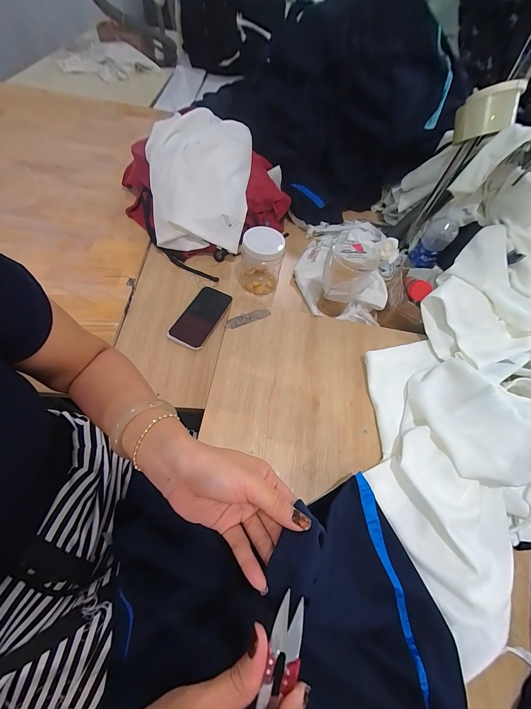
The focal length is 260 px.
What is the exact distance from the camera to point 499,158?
497 millimetres

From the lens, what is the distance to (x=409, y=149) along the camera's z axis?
720 millimetres

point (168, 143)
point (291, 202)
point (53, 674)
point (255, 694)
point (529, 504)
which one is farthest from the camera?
point (291, 202)

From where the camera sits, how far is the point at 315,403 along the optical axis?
1.574 ft

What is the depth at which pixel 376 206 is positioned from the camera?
892mm

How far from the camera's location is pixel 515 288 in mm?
566

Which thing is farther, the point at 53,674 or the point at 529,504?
the point at 529,504

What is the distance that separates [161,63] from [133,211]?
41.24 inches

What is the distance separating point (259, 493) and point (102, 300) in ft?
1.753

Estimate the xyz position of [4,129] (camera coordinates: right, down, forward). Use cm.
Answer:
(-80.4, -69.1, 80.9)

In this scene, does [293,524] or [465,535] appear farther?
[465,535]

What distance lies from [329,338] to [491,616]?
44.8cm

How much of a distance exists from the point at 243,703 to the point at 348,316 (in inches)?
22.52

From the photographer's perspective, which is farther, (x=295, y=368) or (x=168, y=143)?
(x=168, y=143)

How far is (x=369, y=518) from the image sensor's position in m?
0.371

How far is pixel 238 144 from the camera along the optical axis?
2.208 ft

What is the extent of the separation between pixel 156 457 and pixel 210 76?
5.625 ft

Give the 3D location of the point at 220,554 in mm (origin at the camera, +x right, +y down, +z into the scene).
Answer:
(-57, 252, 332)

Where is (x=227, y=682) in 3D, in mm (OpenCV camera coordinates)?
(-24, 209, 168)

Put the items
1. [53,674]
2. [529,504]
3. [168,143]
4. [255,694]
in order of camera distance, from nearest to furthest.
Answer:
[255,694] < [53,674] < [529,504] < [168,143]

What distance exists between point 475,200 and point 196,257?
70.8 centimetres

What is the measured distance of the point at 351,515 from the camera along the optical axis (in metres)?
0.351

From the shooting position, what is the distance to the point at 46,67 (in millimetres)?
1041
